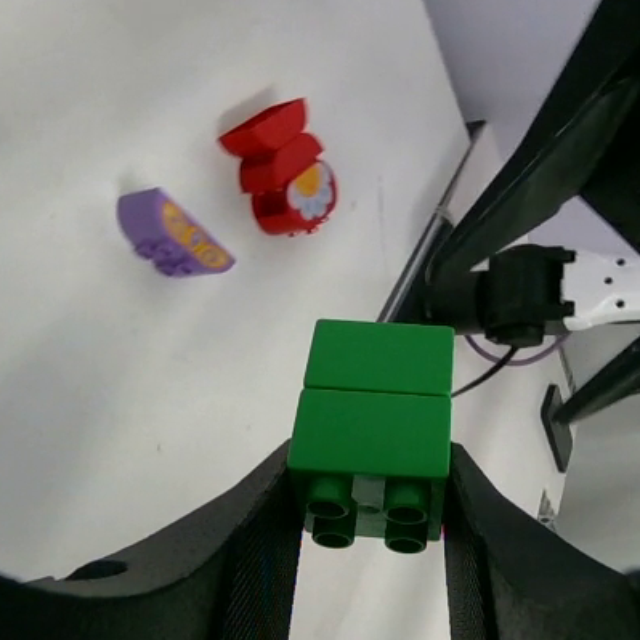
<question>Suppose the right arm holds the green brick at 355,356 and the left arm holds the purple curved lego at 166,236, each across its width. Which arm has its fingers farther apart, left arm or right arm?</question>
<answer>left arm</answer>
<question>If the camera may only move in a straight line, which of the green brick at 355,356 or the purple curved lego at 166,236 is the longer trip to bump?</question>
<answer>the purple curved lego</answer>
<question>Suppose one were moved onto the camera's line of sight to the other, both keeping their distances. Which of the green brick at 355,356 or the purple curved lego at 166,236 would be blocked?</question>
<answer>the purple curved lego</answer>
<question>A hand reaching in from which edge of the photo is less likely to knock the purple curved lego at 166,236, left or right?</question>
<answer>right</answer>
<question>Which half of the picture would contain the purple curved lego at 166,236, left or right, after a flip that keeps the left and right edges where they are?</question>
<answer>left</answer>
